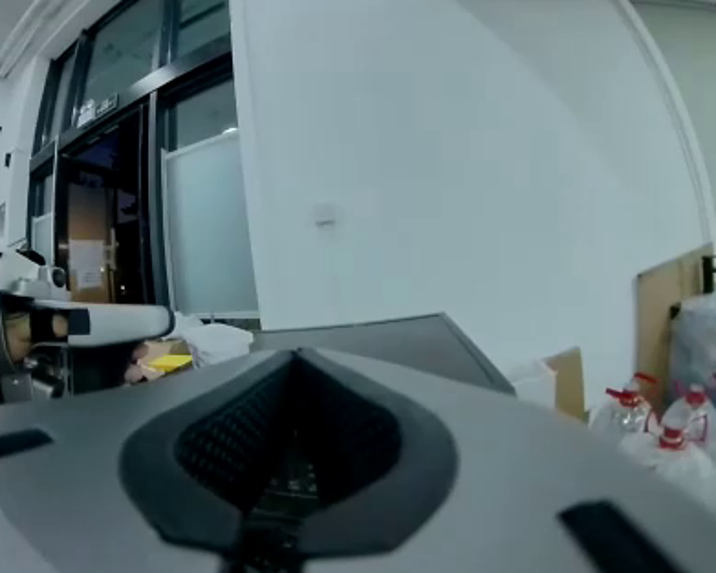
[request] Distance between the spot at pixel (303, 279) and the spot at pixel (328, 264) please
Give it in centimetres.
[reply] Around 13.6 centimetres.
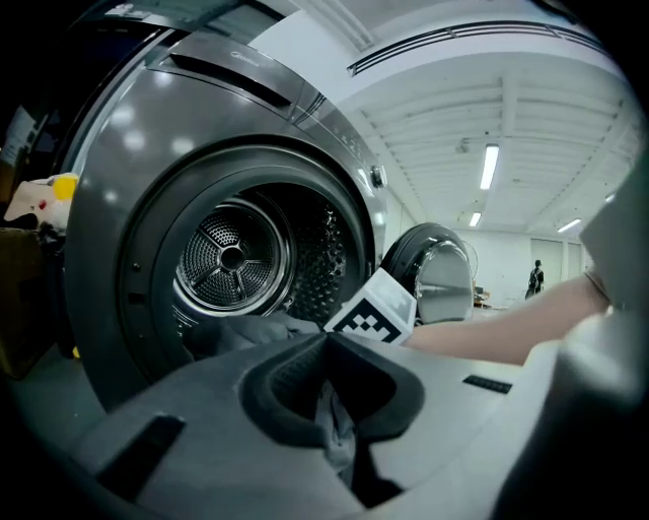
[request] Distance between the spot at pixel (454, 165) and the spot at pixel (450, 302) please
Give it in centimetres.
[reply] Around 315.1 centimetres.
